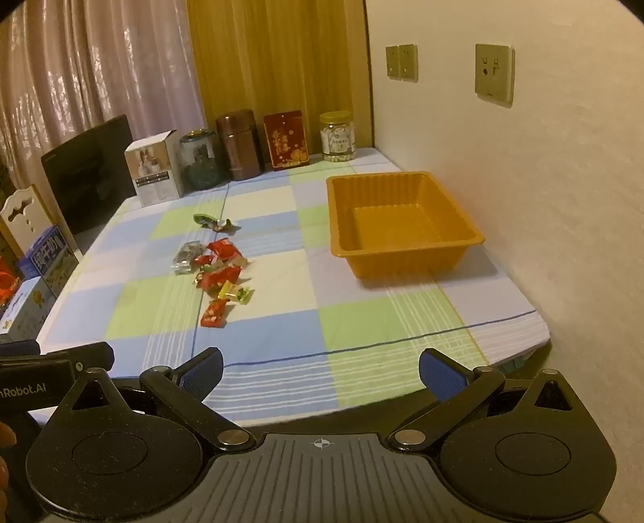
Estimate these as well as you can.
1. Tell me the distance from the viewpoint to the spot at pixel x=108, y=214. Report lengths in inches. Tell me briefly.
About 36.5 in from the camera.
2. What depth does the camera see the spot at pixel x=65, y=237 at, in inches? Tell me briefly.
Around 34.4 in.
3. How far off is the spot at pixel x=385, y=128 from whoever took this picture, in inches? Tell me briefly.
Its depth is about 30.4 in.
